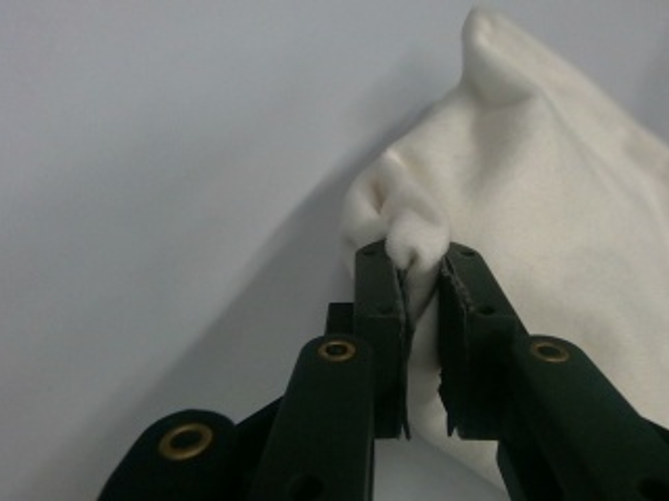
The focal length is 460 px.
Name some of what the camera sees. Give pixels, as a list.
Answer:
- cloth (598, 228)

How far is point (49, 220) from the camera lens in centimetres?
13.5

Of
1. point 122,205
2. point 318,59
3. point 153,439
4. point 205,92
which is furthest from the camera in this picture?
point 318,59

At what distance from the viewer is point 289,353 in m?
0.131

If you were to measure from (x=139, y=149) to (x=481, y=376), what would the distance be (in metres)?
0.127

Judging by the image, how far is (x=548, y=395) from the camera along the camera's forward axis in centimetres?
6.0

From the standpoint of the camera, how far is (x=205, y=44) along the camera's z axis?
0.179 meters

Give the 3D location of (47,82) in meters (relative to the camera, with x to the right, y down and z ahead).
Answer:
(-0.093, -0.055, 0.156)

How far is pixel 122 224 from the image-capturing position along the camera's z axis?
0.138m

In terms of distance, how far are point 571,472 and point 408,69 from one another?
18.1 centimetres

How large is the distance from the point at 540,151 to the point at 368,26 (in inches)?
4.12

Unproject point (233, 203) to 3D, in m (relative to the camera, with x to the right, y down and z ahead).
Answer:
(-0.032, -0.015, 0.149)

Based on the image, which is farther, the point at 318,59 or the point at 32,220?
the point at 318,59

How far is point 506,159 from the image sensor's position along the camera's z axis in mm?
140

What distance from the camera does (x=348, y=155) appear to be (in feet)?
0.551

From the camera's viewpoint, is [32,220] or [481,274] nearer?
[481,274]

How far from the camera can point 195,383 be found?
12.3 centimetres
